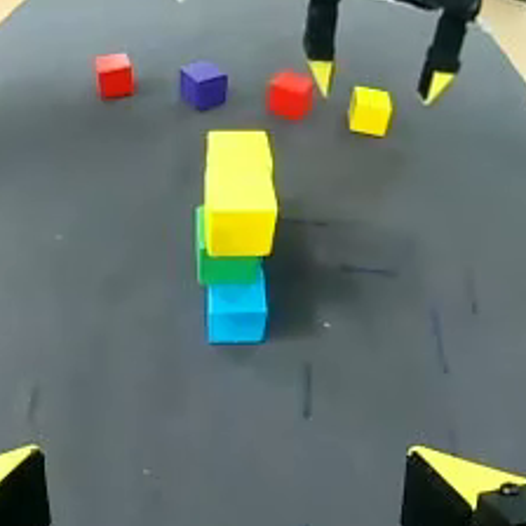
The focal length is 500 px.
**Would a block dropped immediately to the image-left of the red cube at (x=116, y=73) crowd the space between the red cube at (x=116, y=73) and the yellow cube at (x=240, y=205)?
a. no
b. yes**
a.

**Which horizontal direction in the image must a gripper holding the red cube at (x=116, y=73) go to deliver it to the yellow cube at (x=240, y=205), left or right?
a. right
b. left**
a.

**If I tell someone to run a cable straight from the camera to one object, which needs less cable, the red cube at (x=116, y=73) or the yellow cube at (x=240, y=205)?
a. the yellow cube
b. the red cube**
a.

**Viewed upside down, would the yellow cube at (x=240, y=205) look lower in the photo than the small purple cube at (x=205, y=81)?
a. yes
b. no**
b.

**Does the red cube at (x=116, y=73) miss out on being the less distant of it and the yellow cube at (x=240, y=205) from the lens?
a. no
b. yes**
b.

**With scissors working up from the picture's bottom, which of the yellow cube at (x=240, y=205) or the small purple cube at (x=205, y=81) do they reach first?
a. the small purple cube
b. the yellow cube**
b.

